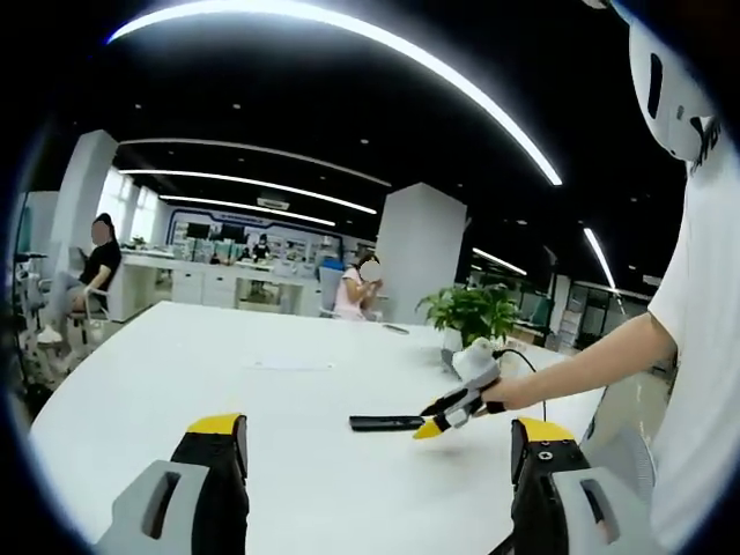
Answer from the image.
So how far away from us is the remote at (387, 424) in this picture?
I'd say 40.9 centimetres.

please estimate depth for the potted plant at (468, 311)
Approximately 82.3 centimetres.

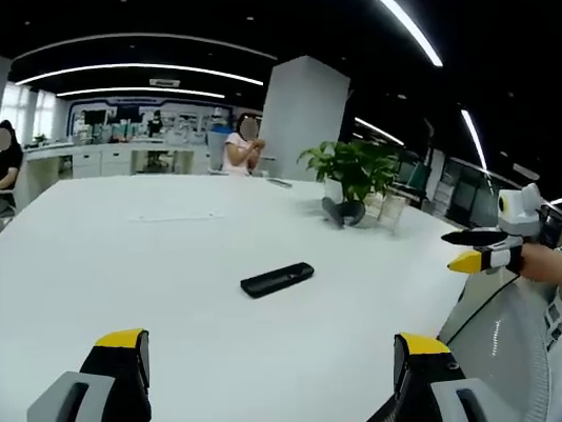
So how far away from us is the white table at (137, 289) in this picture?
I'd say 27.7 centimetres.

please estimate depth for the black remote control at (277, 280)
Approximately 37.3 centimetres.

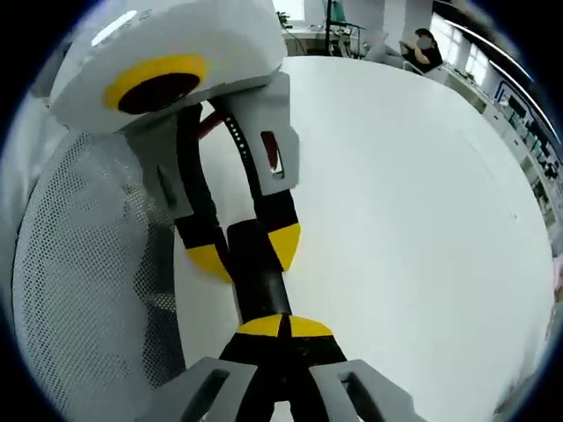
So how far away from us is the remote at (260, 283) in this picture?
I'd say 14.5 centimetres.

please estimate depth for pixel (364, 211)
Approximately 17.4 centimetres.

